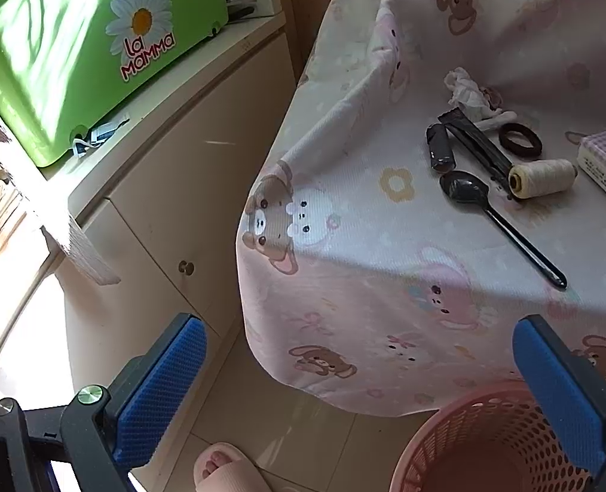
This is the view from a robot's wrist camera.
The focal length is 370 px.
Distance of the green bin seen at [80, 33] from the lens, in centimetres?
29.1cm.

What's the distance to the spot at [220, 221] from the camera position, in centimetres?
54.5cm.

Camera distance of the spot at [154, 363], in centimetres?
8.9cm.

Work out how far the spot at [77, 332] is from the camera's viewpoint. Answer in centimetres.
33.8cm.

